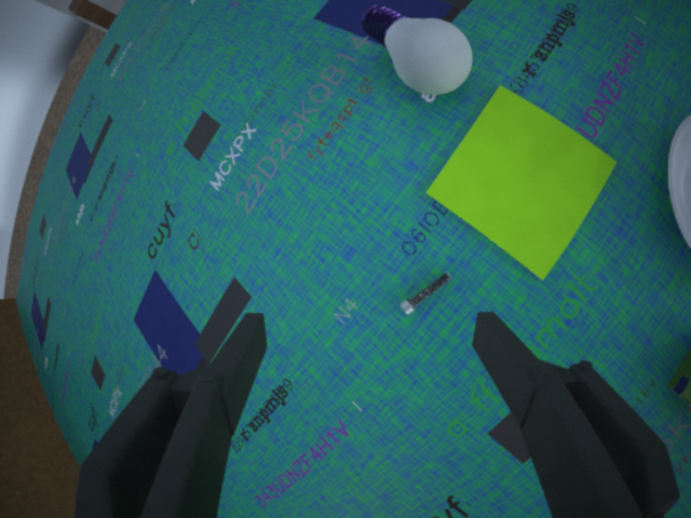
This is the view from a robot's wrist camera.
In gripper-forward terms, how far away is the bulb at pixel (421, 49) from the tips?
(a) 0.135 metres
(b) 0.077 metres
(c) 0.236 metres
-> b
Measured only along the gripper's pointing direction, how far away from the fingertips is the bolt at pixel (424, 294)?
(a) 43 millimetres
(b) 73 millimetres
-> b
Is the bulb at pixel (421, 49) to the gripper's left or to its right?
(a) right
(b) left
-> a
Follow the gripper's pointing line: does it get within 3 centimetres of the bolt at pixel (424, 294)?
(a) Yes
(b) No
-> b
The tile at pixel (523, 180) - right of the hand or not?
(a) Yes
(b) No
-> a
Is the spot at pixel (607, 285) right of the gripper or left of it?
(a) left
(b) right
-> b
